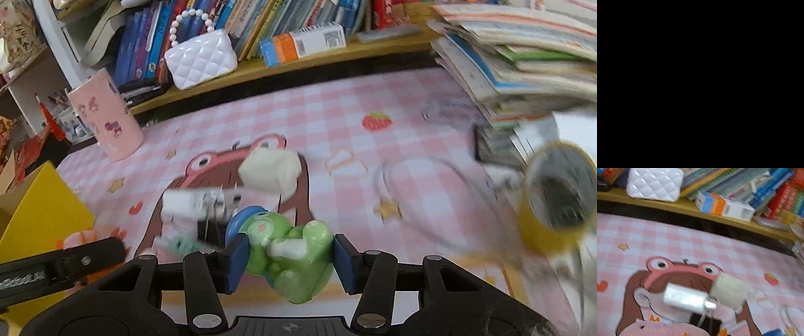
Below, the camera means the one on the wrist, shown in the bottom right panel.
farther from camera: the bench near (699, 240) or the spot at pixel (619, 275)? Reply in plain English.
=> Of the bench near (699, 240) and the spot at pixel (619, 275), the one farther from the camera is the bench near (699, 240).
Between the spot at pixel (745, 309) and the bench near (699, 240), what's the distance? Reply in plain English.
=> The real-world distance between the spot at pixel (745, 309) and the bench near (699, 240) is approximately 19.6 cm.
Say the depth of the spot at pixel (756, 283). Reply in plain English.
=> The range from the camera to the spot at pixel (756, 283) is 39.5 cm.
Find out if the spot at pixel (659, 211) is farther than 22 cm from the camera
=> yep
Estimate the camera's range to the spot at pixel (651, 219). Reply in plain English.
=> The distance between the lens and the spot at pixel (651, 219) is 49.8 cm.
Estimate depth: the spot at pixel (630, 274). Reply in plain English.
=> The distance from the camera to the spot at pixel (630, 274) is 30.6 cm.
